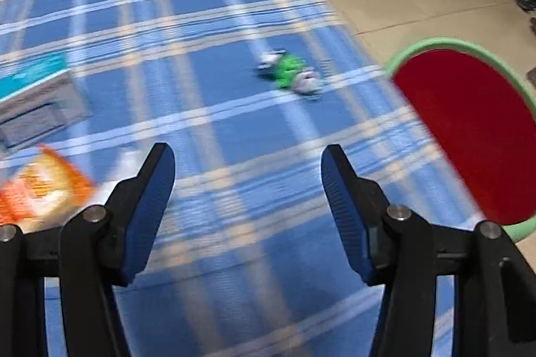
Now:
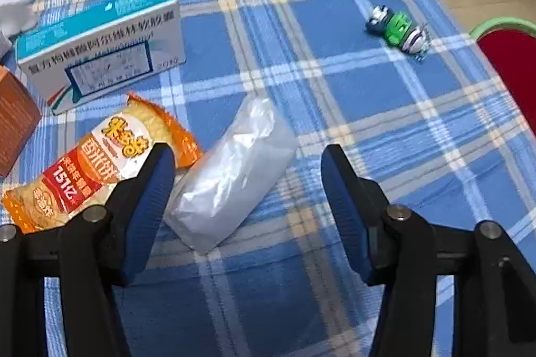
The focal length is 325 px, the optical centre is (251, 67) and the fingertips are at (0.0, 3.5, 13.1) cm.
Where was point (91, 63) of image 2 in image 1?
[12, 121]
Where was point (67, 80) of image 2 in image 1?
out of view
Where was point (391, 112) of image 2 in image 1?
[272, 154]
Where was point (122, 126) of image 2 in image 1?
[34, 173]
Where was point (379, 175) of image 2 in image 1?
[254, 213]
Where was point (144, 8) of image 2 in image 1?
[44, 77]
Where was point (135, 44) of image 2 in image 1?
[43, 105]
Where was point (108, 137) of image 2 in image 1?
[24, 182]
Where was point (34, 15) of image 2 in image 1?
out of view
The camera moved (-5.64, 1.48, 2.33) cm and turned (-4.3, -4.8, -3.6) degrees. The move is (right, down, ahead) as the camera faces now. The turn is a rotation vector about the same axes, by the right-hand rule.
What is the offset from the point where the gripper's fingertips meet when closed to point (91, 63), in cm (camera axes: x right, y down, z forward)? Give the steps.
Same point in image 1: (12, 121)
Lens distortion: too large to triangulate
Depth ≈ 15.4 cm
Right of the camera ≈ -8.3 cm
Down from the camera ≈ -0.2 cm
From the fingertips = (right, down, depth) − fingertips = (-8.3, -0.2, 15.4) − (0.0, 3.5, 13.1) = (-8.3, -3.7, 2.3) cm
Between the fingers? no
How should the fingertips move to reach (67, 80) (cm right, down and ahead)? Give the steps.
Same point in image 1: out of view, so can't triangulate
Depth ≈ 15.2 cm
Right of the camera ≈ -9.8 cm
Down from the camera ≈ 0.7 cm
From the fingertips = (right, down, depth) − fingertips = (-9.8, 0.7, 15.2) − (0.0, 3.5, 13.1) = (-9.8, -2.8, 2.1) cm
Between the fingers? no
